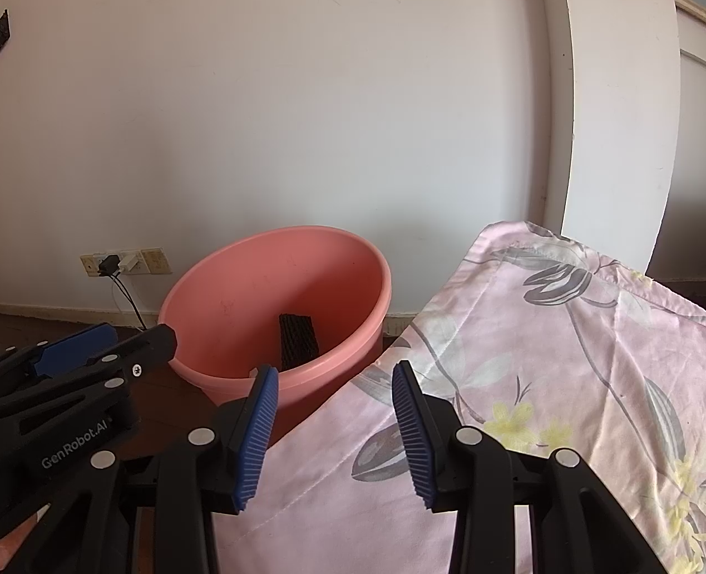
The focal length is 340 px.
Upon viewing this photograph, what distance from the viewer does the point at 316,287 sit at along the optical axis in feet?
1.377

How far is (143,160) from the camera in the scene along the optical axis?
697mm

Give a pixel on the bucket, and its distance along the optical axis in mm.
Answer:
(277, 284), 422 mm

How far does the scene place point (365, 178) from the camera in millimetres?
683

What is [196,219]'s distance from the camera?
79.2 cm

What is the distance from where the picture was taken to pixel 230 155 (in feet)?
2.228

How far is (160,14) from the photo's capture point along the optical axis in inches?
18.35

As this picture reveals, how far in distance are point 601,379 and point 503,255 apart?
0.175 metres

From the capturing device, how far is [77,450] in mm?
65

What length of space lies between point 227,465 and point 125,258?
1048 mm

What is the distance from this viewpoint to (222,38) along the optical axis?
1.681 ft

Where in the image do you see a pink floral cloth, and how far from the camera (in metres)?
[556,362], 0.236 metres

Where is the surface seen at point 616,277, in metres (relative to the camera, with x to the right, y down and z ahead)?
(0.275, -0.009, 0.279)

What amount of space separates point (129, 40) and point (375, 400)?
33.88 inches

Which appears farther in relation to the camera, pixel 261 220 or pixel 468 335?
pixel 261 220

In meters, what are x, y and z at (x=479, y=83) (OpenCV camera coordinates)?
(0.242, -0.376, 0.527)

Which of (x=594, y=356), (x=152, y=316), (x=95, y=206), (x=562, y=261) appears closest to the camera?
(x=594, y=356)

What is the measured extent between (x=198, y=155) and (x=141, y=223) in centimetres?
30.6
